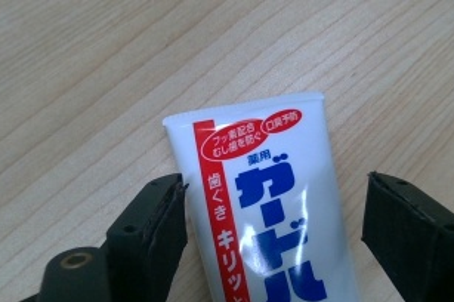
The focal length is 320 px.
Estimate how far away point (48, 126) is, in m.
0.126
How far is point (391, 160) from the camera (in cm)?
13.0
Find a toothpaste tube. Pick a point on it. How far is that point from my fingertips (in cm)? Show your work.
Where the fingertips would meet: pixel (270, 199), depth ~ 11.4 cm
Toothpaste tube: pixel (252, 151), depth ~ 11.3 cm
Forward = object depth - fingertip depth = 11.3 - 11.4 = -0.1 cm
Right of the fingertips ~ -0.6 cm
Down from the fingertips ~ -1.7 cm
Straight-line distance = sqrt(forward**2 + right**2 + down**2) = sqrt((-0.1)**2 + (-0.6)**2 + (-1.7)**2) = 1.8 cm
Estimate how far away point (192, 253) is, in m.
0.123
